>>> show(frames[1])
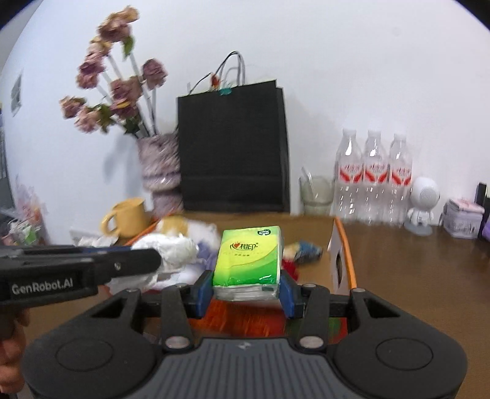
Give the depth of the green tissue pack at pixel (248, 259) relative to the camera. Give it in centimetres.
14.7 cm.

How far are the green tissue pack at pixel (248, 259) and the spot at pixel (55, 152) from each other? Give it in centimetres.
135.0 cm.

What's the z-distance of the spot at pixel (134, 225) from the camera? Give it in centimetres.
54.2 cm.

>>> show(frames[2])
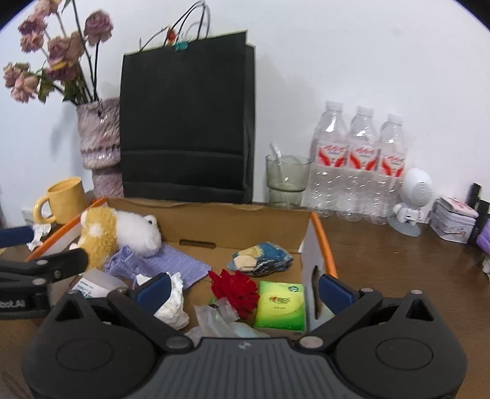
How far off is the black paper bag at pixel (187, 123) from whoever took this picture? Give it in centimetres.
34.5 cm.

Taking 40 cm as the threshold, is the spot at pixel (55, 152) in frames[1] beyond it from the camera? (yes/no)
Yes.

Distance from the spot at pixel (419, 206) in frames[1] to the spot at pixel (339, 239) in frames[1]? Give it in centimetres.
29.2 cm.

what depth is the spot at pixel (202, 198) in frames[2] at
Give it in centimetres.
39.9 cm.

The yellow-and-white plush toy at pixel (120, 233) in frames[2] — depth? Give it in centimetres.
26.9 cm.

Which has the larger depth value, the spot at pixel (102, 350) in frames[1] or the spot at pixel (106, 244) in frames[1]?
The spot at pixel (106, 244) in frames[1].

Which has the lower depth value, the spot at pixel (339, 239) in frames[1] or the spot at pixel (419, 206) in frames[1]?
The spot at pixel (339, 239) in frames[1].

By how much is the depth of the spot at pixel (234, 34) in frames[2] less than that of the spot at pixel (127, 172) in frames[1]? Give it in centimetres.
49.3 cm.

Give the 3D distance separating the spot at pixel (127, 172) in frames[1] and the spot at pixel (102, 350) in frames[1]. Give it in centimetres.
83.8 cm.

